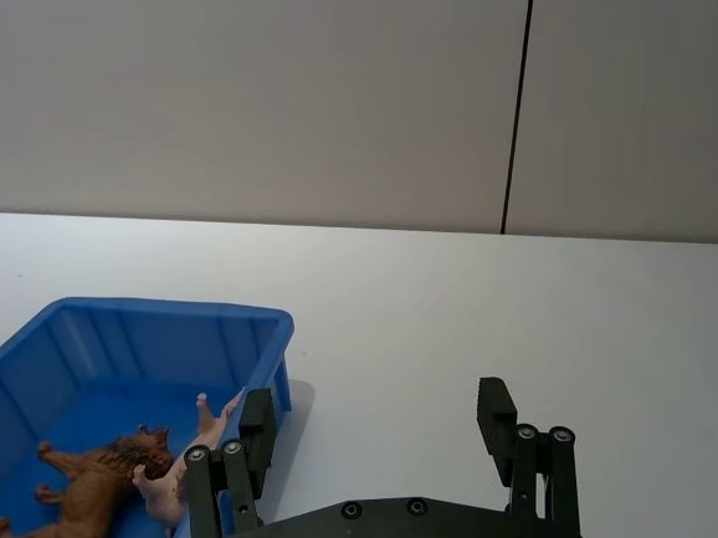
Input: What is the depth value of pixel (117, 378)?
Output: Roughly 372 millimetres.
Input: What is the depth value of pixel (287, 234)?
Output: Roughly 561 millimetres.
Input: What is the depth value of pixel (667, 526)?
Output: Roughly 267 millimetres.
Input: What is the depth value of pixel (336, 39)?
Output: Roughly 472 millimetres.
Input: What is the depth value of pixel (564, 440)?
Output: Roughly 146 millimetres.
